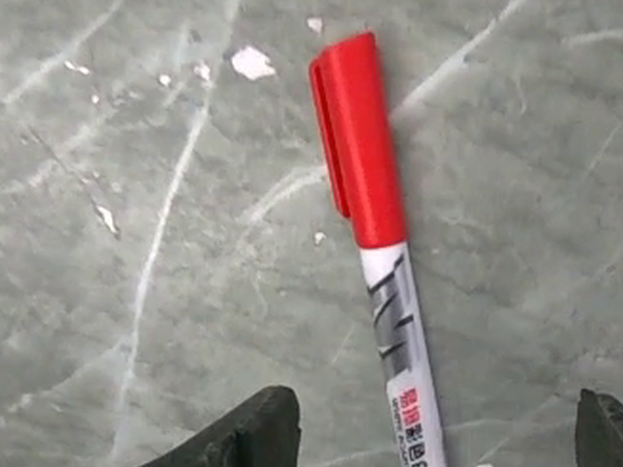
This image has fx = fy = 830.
What distance is the surface at (x=50, y=321) from the camera at?
[a] 7.9 in [b] 3.7 in
[a]

Range to the surface at (x=507, y=204)?
[a] 6.8 in [b] 3.5 in
[a]

How far is the surface at (x=612, y=86) from where the picture was taken?
[a] 6.5 in [b] 1.7 in [c] 3.3 in
[a]

i need the depth for the surface at (x=239, y=393)
[a] 2.9 in [b] 4.7 in [c] 1.8 in [d] 7.7 in
[d]

